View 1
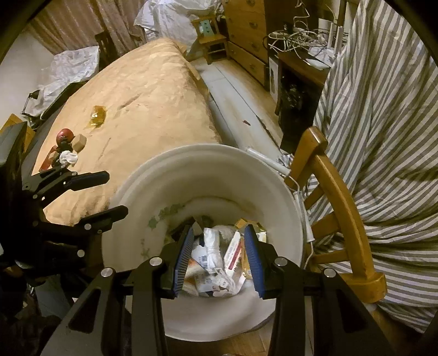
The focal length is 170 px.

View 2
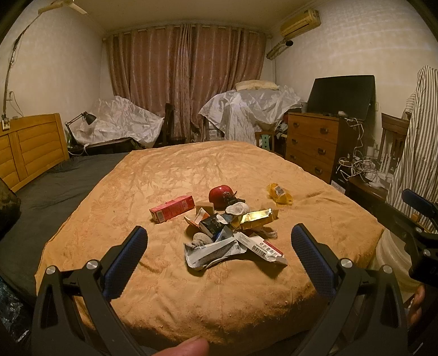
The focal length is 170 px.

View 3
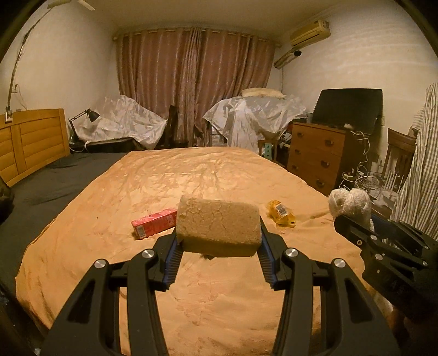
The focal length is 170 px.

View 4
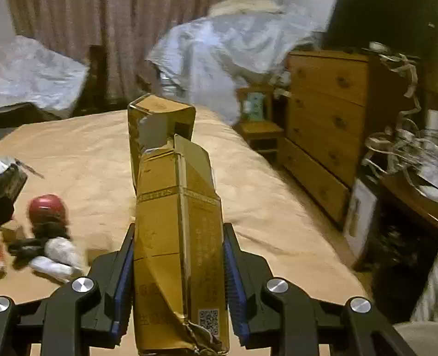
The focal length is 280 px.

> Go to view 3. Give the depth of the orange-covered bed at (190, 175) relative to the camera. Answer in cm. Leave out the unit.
83.3
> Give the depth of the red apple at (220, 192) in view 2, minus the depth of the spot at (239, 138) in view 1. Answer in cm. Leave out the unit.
-54.0
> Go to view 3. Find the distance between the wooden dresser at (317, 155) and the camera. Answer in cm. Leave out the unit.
140.1
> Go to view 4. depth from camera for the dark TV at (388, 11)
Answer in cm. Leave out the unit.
114.7
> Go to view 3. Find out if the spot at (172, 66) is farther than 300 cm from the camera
no
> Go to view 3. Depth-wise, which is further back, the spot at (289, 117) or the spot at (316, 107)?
spot at (289, 117)
